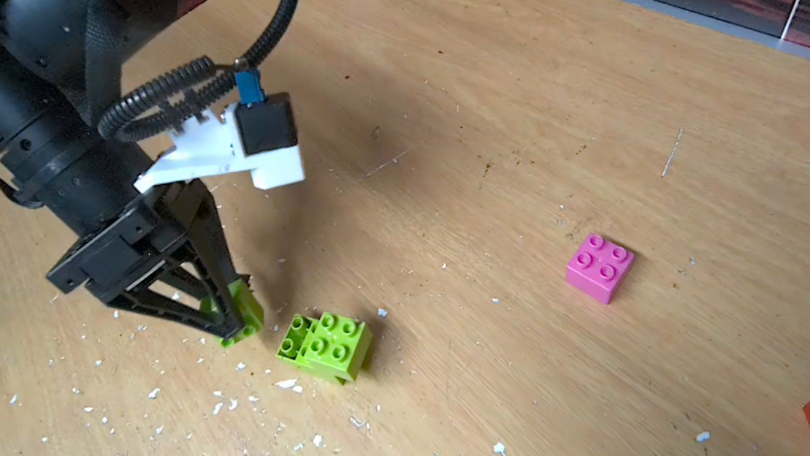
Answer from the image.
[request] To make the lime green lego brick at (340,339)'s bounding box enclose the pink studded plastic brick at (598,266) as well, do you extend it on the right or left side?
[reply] right
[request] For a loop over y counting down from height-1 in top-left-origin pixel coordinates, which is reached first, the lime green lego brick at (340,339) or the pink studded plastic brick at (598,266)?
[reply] the lime green lego brick
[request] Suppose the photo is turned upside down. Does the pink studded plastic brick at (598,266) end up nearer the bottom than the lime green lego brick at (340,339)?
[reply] yes
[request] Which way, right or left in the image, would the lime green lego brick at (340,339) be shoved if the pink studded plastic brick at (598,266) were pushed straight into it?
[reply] left
